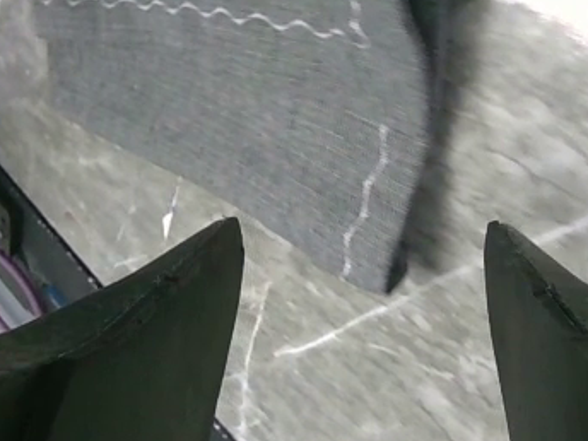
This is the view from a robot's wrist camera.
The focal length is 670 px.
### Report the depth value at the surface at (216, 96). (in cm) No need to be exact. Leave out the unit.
32

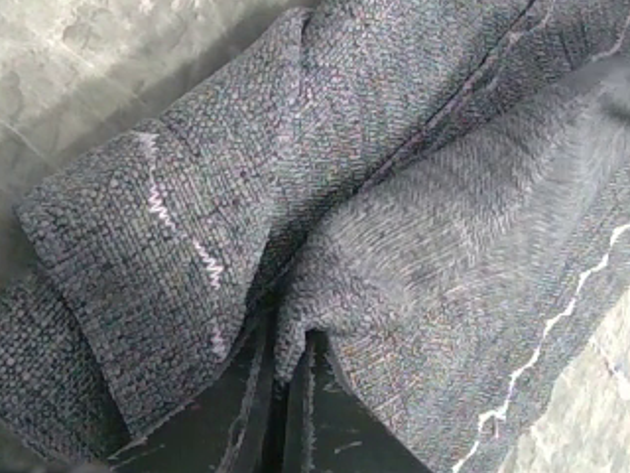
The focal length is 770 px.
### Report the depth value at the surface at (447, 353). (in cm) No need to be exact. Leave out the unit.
19

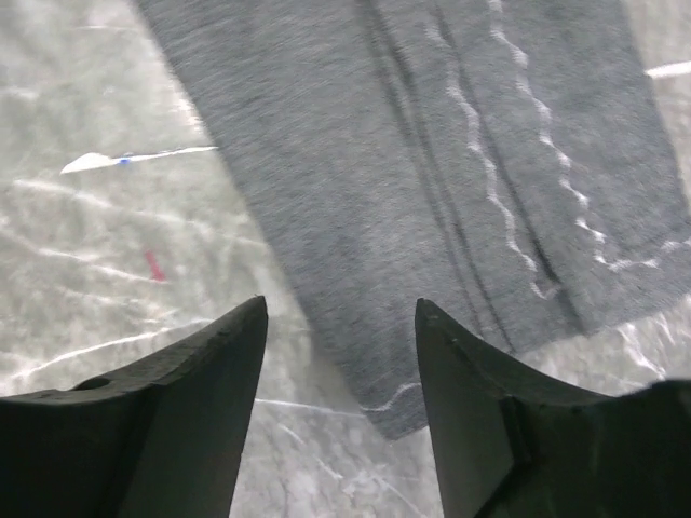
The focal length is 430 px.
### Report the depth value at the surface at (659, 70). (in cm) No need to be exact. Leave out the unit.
18

